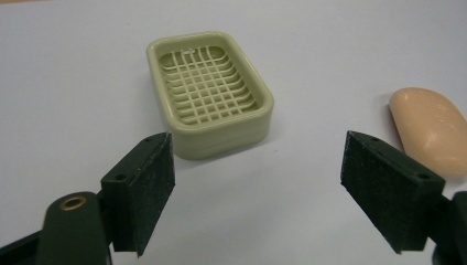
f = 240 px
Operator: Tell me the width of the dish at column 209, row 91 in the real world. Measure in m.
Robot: 0.085 m
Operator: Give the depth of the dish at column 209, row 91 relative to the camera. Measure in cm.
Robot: 21.0 cm
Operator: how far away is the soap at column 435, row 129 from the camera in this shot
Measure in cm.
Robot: 18.7 cm
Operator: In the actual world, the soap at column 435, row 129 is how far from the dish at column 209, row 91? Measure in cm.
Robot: 18.5 cm
